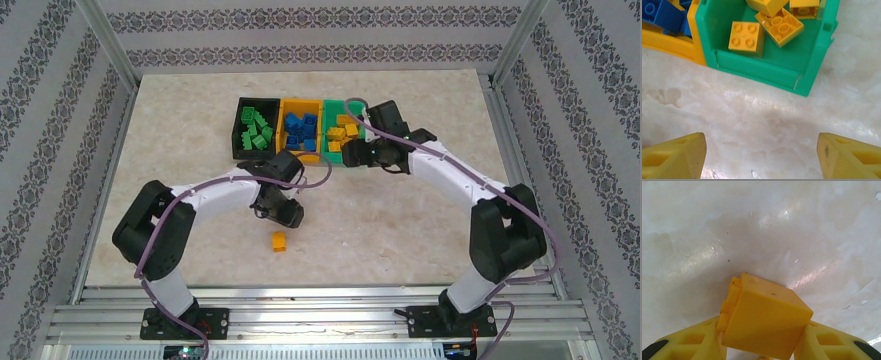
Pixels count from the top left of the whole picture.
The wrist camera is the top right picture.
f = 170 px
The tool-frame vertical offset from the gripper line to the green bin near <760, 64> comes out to 0.8 cm up.
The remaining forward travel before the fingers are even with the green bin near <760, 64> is 9.3 cm.
